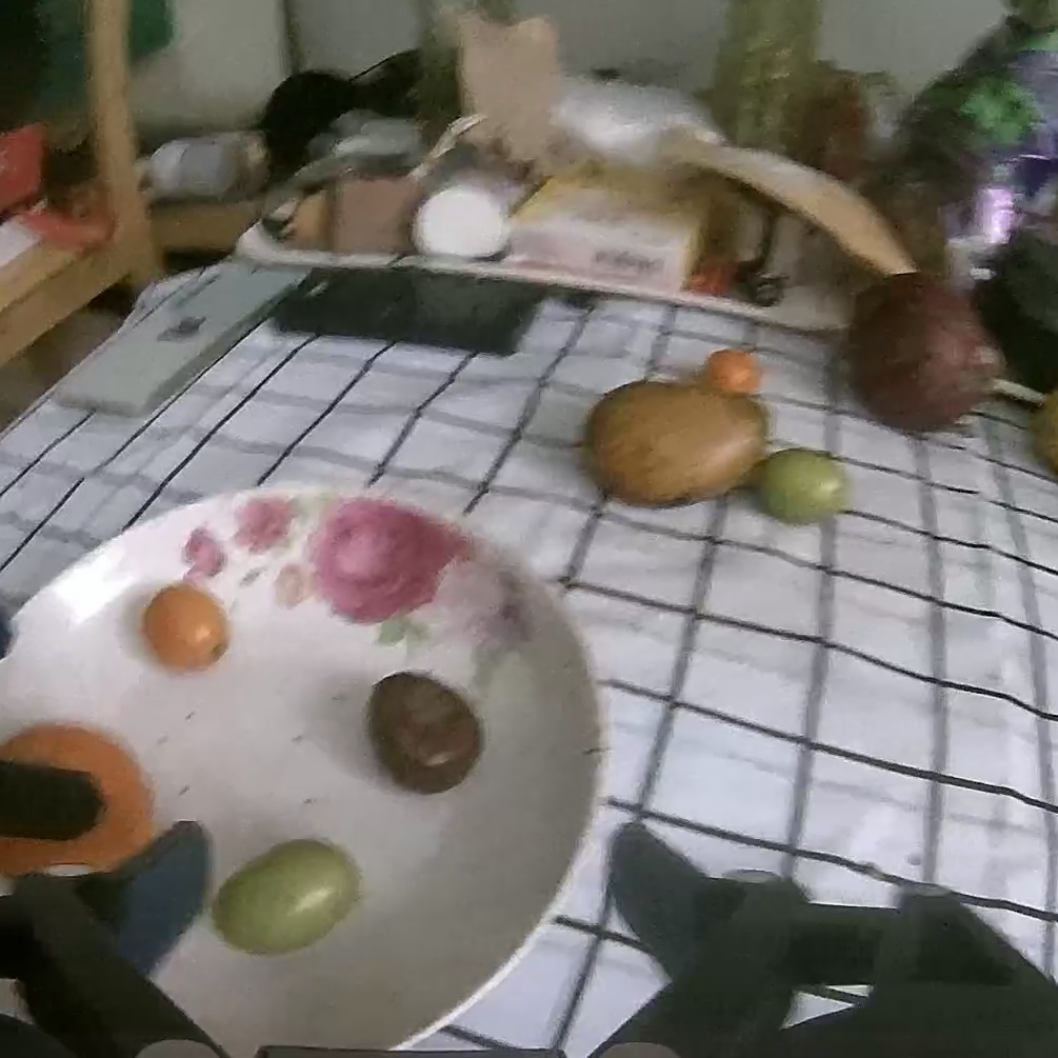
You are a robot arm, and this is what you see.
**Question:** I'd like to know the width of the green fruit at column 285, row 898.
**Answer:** roughly 0.026 m

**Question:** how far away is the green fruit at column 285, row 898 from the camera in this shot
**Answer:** roughly 0.181 m

